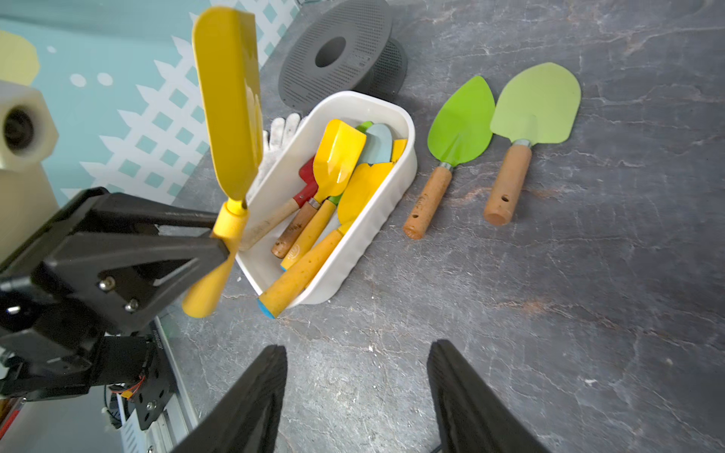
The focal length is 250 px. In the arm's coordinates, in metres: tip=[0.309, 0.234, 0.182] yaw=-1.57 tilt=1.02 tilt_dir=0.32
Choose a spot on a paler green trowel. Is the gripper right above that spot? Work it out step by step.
Paler green trowel: at (536, 106)
Going straight down, the gripper lands at: (442, 362)
Error right in the image ~ 0.132 m
Error up in the image ~ 0.228 m
Image right, in the arm's axes = (cos(yaw), sin(yaw)) = (cos(-1.57), sin(-1.57)) = (0.001, -1.000)
Image up, in the arm's axes = (-sin(yaw), cos(yaw)) = (1.000, 0.001)
Move = error right * image right + error up * image up = 0.132 * (0.001, -1.000) + 0.228 * (1.000, 0.001) = (0.228, -0.132) m
Goal = tip + move = (0.309, 0.234) + (0.228, -0.132) = (0.537, 0.102) m
Distance to move = sqrt(0.228**2 + (-0.132)**2) = 0.263 m
Lined up (within 0.02 m)? 0.263 >= 0.02, so no
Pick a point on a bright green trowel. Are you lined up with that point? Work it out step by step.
Bright green trowel: at (460, 121)
Going straight down, the gripper lands at: (442, 362)
Error right in the image ~ 0.058 m
Error up in the image ~ 0.239 m
Image right, in the arm's axes = (cos(yaw), sin(yaw)) = (cos(-1.57), sin(-1.57)) = (0.001, -1.000)
Image up, in the arm's axes = (-sin(yaw), cos(yaw)) = (1.000, 0.001)
Move = error right * image right + error up * image up = 0.058 * (0.001, -1.000) + 0.239 * (1.000, 0.001) = (0.239, -0.058) m
Goal = tip + move = (0.309, 0.234) + (0.239, -0.058) = (0.548, 0.176) m
Distance to move = sqrt(0.239**2 + (-0.058)**2) = 0.246 m
Lined up (within 0.02 m)? 0.246 >= 0.02, so no
